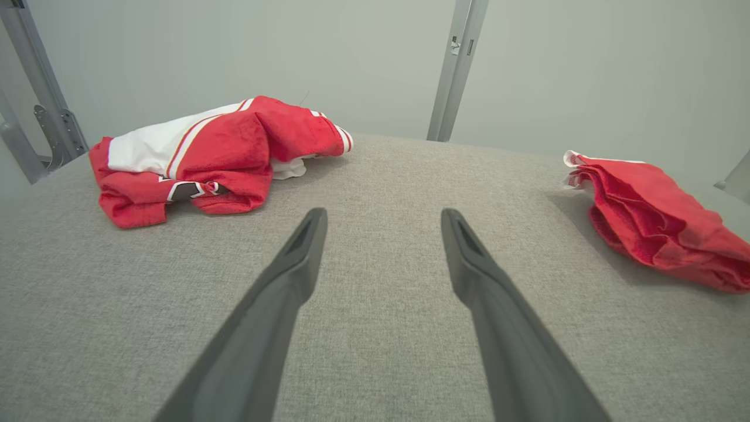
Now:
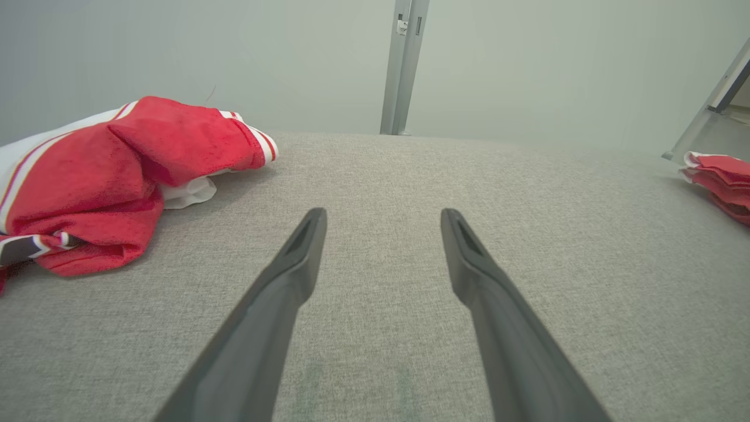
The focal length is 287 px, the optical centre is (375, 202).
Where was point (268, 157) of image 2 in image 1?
[346, 148]
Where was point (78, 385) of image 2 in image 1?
[227, 278]
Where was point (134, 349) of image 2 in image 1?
[262, 262]
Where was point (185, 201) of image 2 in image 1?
[286, 175]
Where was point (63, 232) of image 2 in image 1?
[215, 182]
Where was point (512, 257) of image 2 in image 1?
[539, 240]
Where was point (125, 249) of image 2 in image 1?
[251, 200]
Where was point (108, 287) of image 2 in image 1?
[239, 224]
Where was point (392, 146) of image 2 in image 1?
[441, 150]
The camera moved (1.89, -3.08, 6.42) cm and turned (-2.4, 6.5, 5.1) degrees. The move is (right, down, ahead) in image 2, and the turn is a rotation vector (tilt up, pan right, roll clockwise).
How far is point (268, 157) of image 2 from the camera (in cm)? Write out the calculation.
Match in image 1: (346, 148)
Lens distortion: small
Corrected for the turn = (346, 148) rotated by (2.4, -6.5, -5.1) degrees = (307, 139)
Parallax in x = 307 - 268 = 39 px
Pixels from centre = 307 - 375 = -68 px
Depth = (focal length × move right - pixels from centre × move ahead) / parallax = (287 × 1.89 - (-68) × 6.42) / 39 = (542.43 - (-436.56)) / 39 = 978.99 / 39 = 25.1 cm
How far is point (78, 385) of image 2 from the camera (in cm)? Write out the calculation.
Match in image 1: (227, 278)
Lens distortion: too large to triangulate
Estimated depth ≈ 12.3 cm
